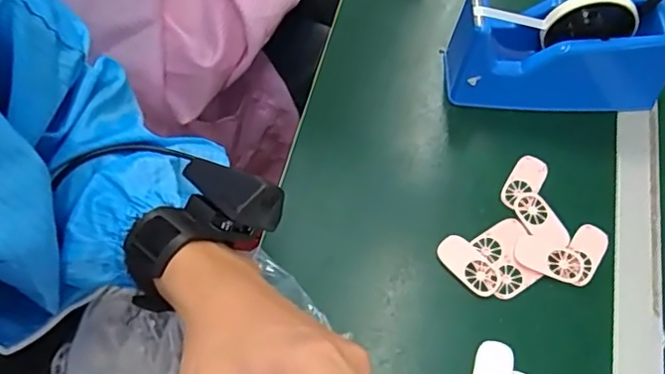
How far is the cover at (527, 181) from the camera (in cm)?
50.0
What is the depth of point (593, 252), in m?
0.473
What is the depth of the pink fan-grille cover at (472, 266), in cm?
45.9
